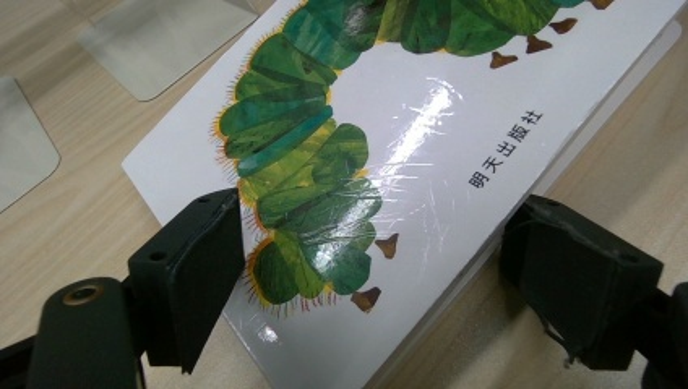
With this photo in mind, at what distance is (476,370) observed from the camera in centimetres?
9.4

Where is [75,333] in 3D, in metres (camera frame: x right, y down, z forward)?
(-0.040, 0.021, 0.052)

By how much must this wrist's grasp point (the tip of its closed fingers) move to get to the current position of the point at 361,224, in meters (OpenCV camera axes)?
(-0.005, 0.000, -0.026)

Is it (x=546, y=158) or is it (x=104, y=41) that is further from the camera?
(x=104, y=41)

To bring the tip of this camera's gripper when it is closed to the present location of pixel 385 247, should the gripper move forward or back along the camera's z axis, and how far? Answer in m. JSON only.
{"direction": "back", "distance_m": 0.029}

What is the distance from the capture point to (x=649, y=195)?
0.348ft

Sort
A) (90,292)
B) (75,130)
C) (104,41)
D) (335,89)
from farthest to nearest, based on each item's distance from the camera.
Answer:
1. (104,41)
2. (75,130)
3. (335,89)
4. (90,292)

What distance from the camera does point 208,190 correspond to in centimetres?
10.9

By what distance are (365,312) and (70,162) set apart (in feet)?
0.601

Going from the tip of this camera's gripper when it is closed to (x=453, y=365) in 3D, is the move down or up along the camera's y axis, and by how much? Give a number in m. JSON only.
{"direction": "down", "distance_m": 0.039}

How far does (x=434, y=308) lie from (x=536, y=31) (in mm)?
75

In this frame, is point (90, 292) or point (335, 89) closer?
point (90, 292)

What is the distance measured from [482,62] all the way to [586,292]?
6.0 cm

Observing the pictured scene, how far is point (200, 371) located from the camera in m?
0.111

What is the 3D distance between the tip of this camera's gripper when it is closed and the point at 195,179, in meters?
0.060

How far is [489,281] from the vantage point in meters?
0.105

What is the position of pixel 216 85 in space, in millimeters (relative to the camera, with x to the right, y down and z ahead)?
(-49, -42, 134)

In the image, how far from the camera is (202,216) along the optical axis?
8.2 cm

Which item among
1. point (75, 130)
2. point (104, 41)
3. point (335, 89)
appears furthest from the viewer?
point (104, 41)

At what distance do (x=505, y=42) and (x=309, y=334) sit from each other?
8.9 centimetres

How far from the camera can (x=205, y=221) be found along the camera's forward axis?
79mm

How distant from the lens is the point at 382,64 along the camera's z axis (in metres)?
0.102

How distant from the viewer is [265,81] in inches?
4.77

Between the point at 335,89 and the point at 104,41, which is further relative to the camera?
the point at 104,41

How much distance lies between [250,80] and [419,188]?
76 mm

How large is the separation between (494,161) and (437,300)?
3.5cm

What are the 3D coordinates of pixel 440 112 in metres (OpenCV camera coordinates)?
(0.025, -0.021, 0.091)
